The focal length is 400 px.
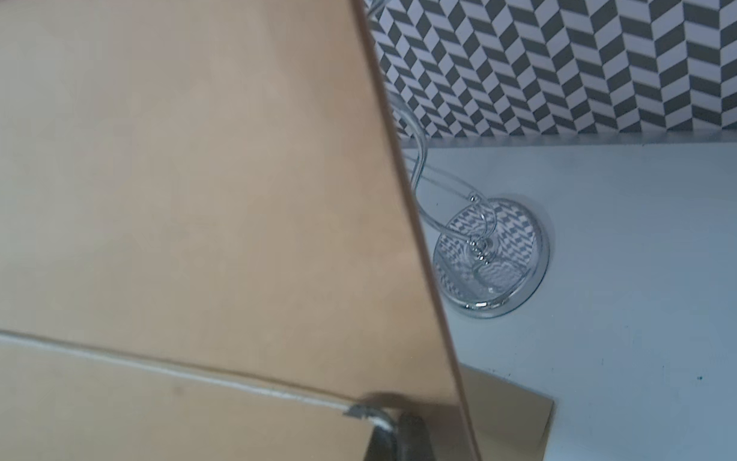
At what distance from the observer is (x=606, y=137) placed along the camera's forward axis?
1.582 ft

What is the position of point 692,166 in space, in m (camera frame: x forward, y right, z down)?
(0.411, 0.328, -0.062)

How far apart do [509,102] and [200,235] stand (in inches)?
20.66

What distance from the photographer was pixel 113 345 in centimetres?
10.0

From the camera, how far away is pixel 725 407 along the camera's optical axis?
31.9 cm

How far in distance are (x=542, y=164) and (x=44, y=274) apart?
516mm

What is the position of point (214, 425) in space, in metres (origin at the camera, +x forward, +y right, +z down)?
(0.113, -0.042, 0.049)

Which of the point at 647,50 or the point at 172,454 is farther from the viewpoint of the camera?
the point at 647,50

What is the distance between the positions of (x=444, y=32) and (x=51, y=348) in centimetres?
48.9

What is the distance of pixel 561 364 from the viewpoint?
0.40 metres

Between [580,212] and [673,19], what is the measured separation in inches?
7.44

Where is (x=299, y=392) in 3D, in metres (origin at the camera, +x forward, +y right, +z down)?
(0.103, -0.017, 0.037)

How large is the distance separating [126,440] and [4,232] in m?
0.07

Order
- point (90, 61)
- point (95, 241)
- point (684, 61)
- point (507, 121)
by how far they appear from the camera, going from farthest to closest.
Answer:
point (507, 121), point (684, 61), point (95, 241), point (90, 61)

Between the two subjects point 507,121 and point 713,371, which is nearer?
point 713,371

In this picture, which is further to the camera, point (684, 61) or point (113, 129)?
point (684, 61)

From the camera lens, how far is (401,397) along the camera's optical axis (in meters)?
0.10

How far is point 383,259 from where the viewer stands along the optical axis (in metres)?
0.08

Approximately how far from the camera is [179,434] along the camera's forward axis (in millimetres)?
117

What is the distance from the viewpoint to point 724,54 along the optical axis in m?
0.35

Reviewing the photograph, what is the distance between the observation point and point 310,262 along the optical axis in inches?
3.18

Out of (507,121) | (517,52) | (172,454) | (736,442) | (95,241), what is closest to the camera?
(95,241)

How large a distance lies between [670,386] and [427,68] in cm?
42.4
